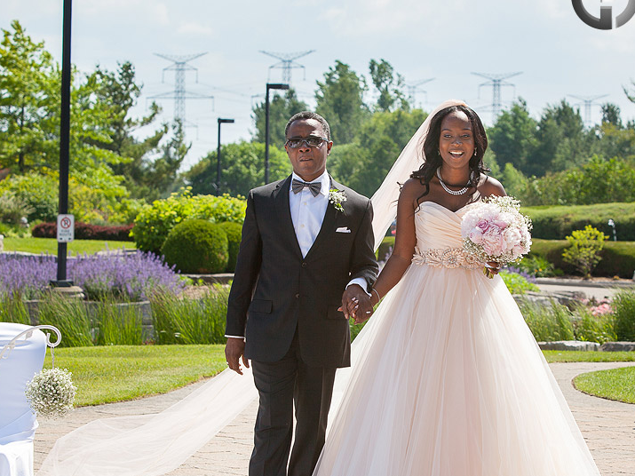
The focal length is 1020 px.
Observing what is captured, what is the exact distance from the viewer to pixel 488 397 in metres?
5.15

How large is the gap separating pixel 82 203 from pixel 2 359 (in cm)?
3897

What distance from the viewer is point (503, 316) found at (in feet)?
17.7

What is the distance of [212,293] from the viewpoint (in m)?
16.1

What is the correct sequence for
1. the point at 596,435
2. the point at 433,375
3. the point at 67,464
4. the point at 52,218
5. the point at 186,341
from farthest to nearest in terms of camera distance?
the point at 52,218
the point at 186,341
the point at 596,435
the point at 67,464
the point at 433,375

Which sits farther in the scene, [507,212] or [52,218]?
[52,218]

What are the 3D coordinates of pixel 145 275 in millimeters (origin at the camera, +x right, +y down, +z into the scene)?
(-2745, 609, 16505)

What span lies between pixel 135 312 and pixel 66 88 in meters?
3.90

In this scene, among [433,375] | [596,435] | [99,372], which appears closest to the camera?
[433,375]

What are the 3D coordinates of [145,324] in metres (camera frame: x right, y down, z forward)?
(-2.57, 1.30, 15.44)

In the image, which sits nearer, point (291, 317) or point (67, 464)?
point (291, 317)

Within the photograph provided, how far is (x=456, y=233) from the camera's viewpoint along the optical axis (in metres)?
5.42

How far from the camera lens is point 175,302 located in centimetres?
1562

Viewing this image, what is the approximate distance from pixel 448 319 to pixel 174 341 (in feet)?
34.4

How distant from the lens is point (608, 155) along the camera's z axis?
75.6 metres

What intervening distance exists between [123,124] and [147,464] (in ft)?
208

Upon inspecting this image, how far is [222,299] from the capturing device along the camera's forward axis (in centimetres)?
1600

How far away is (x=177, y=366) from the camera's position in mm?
12150

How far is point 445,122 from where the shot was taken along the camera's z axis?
553cm

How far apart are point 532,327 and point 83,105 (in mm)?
29023

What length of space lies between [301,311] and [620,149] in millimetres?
72938

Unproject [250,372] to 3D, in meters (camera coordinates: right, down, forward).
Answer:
(-0.45, 0.89, 6.75)

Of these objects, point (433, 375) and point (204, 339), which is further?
point (204, 339)
